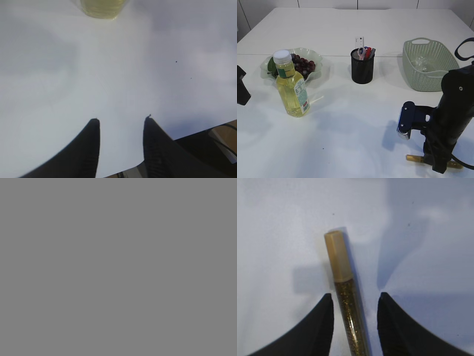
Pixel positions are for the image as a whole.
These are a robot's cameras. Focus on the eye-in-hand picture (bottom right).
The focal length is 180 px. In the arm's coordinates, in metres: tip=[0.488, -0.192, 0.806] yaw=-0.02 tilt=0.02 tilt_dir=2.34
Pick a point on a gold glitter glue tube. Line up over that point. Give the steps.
Gold glitter glue tube: at (346, 301)
Spot straight below the gripper: (354, 295)
Error right in the picture ≈ -0.006 m
Error up in the picture ≈ -0.003 m
Picture right, in the arm's axes = (cos(yaw), sin(yaw)) = (cos(-0.02), sin(-0.02)) = (1.000, -0.020)
Picture up, in the arm's axes = (-sin(yaw), cos(yaw)) = (0.020, 1.000)
Move = error right × picture right + error up × picture up = -0.006 × (1.000, -0.020) + (-0.003) × (0.020, 1.000) = (-0.006, -0.003) m
Target = tip + move = (0.488, -0.192) + (-0.006, -0.003) = (0.482, -0.195) m
Distance to move = √((-0.006)² + (-0.003)²) = 0.007 m
Lined up already (within 0.02 m)? 0.007 < 0.02, so yes
